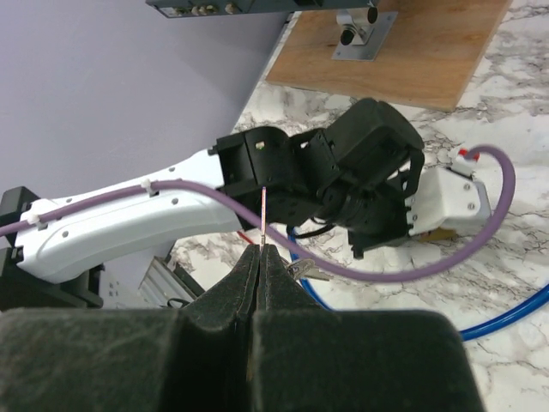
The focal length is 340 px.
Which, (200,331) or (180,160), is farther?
(180,160)

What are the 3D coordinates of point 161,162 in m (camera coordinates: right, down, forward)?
(-0.269, -0.105, 0.785)

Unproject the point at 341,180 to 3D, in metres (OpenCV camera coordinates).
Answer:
(0.059, -0.025, 0.307)

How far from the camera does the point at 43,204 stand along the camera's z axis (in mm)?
285

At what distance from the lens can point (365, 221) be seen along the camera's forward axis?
1.149ft

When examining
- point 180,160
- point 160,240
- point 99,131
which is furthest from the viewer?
point 180,160

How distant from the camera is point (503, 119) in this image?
439 mm

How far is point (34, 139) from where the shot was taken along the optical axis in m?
0.614

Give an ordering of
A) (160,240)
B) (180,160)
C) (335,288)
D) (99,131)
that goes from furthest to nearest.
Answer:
(180,160)
(99,131)
(335,288)
(160,240)

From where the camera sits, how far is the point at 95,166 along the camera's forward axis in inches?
27.41

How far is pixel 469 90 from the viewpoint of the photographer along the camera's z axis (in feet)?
1.573

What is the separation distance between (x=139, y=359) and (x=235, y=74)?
0.878 m

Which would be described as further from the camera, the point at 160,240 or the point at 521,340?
the point at 521,340

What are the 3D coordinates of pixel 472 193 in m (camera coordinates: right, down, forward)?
(0.181, -0.013, 0.310)

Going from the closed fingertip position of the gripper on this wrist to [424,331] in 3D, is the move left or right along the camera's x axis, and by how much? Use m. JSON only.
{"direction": "right", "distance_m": 0.020}

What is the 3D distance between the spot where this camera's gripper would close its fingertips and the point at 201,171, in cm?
15.2

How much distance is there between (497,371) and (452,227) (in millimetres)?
174

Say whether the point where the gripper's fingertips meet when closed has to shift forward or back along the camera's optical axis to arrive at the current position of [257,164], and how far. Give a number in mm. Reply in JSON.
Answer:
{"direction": "forward", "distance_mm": 122}

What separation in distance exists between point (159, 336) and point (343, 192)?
296 mm

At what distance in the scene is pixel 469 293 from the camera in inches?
15.74

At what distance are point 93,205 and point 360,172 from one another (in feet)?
0.754

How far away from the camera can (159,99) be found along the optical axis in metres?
0.737

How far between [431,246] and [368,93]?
0.943 feet

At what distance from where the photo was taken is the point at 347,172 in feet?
0.956

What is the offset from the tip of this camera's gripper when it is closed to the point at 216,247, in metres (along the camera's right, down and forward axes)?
(-0.122, 0.065, 0.571)

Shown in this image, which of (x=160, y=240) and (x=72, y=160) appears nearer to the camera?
(x=160, y=240)

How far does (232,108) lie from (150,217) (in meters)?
0.645
